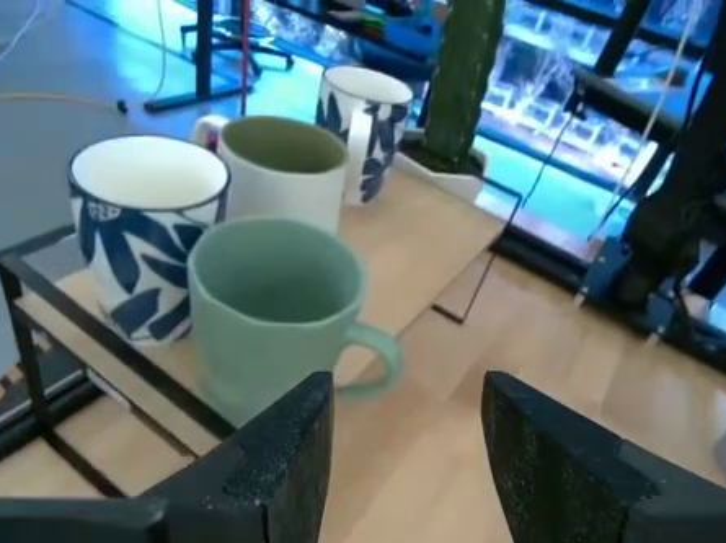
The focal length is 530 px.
Input: Would a leftward sideways sweep of the gripper, in the camera's view, be the direction that could clip the teal green ceramic mug at x=278, y=278?
(A) no (B) yes
Output: B
Input: From the camera's view, which side of the gripper, left or right, is the same side the white mug at x=284, y=157 is on?
(A) left (B) right
Output: A
